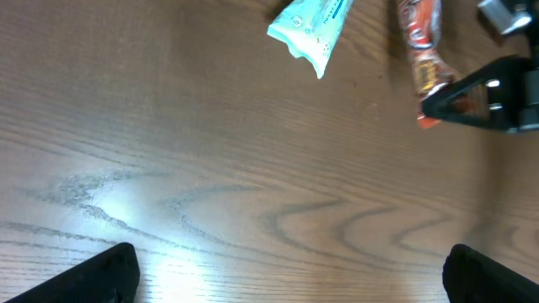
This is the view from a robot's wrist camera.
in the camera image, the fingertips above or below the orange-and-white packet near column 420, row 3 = below
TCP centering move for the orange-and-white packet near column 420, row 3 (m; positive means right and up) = (+0.150, +0.060)
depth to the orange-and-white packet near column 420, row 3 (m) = 0.367
